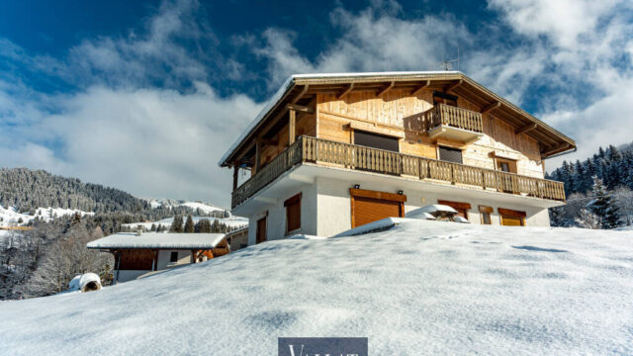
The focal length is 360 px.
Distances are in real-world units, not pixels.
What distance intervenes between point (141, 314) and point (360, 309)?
234 centimetres

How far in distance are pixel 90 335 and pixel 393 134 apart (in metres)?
14.0

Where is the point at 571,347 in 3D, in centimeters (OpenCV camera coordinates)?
(164, 109, 234)

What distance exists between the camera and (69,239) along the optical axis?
182 ft

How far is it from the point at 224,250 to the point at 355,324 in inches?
1501

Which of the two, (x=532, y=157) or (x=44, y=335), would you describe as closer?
(x=44, y=335)

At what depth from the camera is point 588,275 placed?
12.6 ft

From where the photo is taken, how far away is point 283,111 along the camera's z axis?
1432 centimetres

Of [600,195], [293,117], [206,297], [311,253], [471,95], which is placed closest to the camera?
[206,297]

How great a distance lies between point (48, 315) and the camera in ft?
15.1

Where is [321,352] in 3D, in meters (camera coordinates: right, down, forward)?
(0.04, 1.28, 2.66)

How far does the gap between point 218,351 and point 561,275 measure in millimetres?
3604

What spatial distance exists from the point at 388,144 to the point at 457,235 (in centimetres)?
908

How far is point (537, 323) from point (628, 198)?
60166mm

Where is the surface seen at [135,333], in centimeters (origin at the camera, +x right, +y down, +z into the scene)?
(-163, 140, 325)

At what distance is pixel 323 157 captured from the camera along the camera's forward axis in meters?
12.9

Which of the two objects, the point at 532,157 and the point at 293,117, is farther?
the point at 532,157

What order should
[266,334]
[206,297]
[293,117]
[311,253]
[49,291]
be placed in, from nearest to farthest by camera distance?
[266,334] → [206,297] → [311,253] → [293,117] → [49,291]

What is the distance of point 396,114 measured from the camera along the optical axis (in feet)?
53.4

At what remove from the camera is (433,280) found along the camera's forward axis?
4055 mm

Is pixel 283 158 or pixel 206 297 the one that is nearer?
pixel 206 297

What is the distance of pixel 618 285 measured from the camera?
3430mm

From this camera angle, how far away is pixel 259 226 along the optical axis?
18.8m
